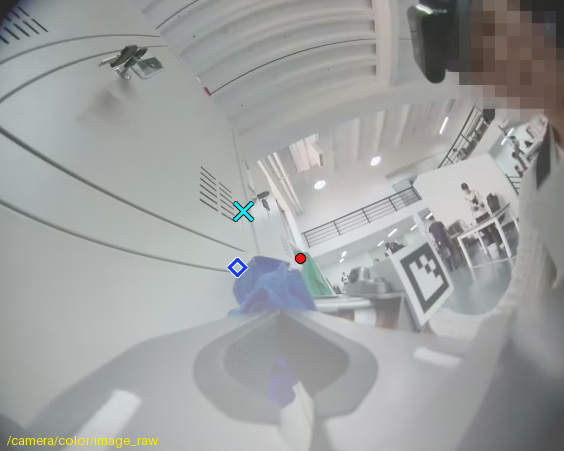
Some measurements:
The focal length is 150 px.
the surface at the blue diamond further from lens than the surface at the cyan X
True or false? False.
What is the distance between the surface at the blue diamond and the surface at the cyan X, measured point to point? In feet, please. 0.4 ft.
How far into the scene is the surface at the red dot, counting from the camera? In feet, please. 4.1 ft.
